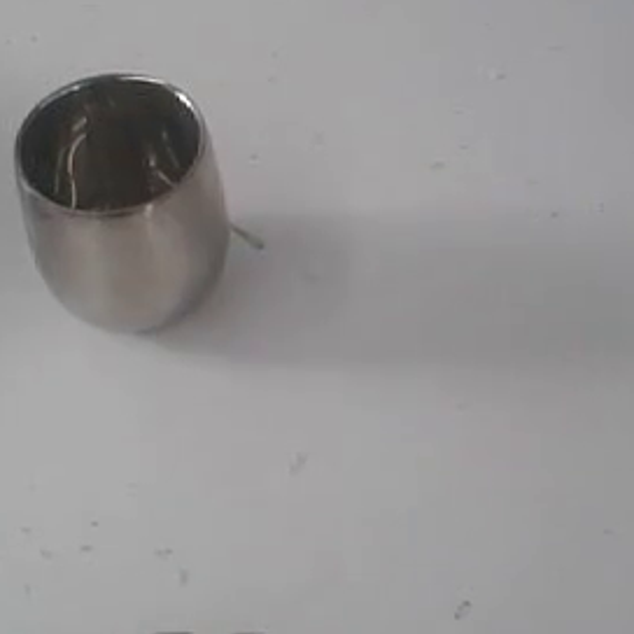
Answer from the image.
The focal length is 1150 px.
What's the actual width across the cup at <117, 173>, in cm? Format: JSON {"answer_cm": 6.9}
